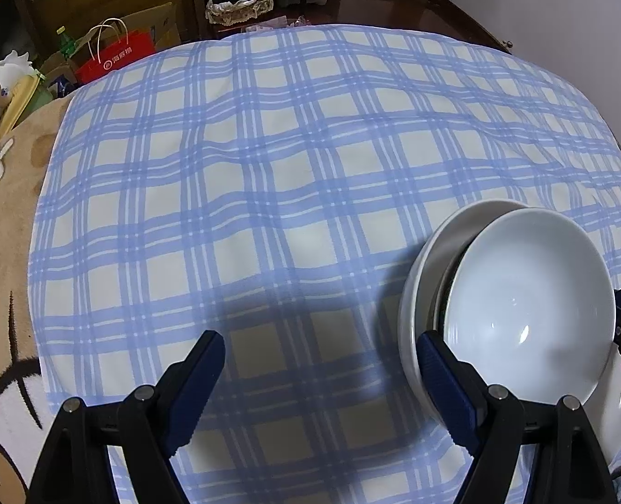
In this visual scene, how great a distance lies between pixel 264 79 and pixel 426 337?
0.795 ft

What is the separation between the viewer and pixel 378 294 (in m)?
0.165

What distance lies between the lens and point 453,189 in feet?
0.611

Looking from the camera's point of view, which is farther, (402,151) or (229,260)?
(402,151)

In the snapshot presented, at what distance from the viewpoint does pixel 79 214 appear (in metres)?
0.165

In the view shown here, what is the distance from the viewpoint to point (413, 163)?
0.191 m

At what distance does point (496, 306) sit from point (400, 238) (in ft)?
0.246

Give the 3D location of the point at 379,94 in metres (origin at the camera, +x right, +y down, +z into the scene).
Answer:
(0.058, -0.137, 0.212)

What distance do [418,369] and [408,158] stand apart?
0.491 ft

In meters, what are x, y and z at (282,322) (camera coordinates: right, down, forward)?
(-0.016, 0.040, 0.157)

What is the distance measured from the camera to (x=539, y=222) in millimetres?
111

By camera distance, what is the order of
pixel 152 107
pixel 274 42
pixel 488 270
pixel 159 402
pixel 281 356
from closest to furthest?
pixel 159 402 → pixel 488 270 → pixel 281 356 → pixel 152 107 → pixel 274 42

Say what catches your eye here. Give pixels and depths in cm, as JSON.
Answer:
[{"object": "blue checked cloth", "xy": [280, 165], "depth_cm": 19.3}]

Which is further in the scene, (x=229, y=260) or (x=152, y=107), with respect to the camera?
(x=152, y=107)

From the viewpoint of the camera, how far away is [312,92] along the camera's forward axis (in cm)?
21.6

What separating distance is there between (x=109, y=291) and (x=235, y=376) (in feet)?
0.334

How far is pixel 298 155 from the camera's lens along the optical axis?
0.642ft

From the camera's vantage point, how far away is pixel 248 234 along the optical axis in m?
0.173
